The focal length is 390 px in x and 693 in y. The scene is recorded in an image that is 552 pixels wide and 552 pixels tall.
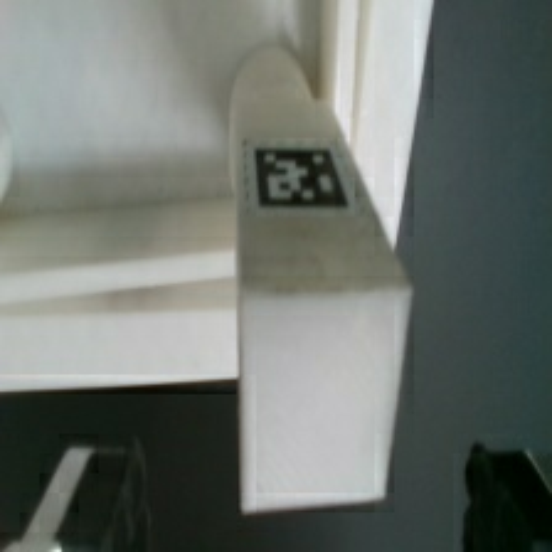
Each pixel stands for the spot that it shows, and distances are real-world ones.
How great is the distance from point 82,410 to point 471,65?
7.89 inches

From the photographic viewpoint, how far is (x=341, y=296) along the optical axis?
0.068 metres

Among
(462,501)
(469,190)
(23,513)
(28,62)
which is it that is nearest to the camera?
(28,62)

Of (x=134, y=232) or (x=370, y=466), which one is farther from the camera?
(x=134, y=232)

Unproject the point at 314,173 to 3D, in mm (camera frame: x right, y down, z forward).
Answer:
(8, -13, 94)

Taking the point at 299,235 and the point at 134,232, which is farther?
the point at 134,232

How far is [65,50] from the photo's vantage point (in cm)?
14.1

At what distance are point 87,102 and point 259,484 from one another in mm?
114

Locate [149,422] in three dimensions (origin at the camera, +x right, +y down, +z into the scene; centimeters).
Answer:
(-6.7, 4.4, 20.1)

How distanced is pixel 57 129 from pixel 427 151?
6.00 inches

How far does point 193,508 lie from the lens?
0.736 ft

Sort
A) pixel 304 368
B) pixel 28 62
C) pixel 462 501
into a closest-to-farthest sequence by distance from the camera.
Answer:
pixel 304 368 → pixel 28 62 → pixel 462 501

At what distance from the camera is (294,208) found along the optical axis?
0.084m

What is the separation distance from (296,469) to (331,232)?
28 mm

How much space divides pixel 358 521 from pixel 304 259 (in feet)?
0.666

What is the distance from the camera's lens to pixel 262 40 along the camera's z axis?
149mm

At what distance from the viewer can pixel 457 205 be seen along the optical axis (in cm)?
18.5

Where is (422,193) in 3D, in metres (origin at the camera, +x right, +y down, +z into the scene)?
(0.066, -0.020, 0.181)

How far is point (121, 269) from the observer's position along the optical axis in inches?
5.48

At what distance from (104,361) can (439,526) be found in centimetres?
22.1

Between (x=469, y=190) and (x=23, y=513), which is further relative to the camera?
(x=23, y=513)

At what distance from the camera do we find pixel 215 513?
0.228 m

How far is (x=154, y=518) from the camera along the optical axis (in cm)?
22.3
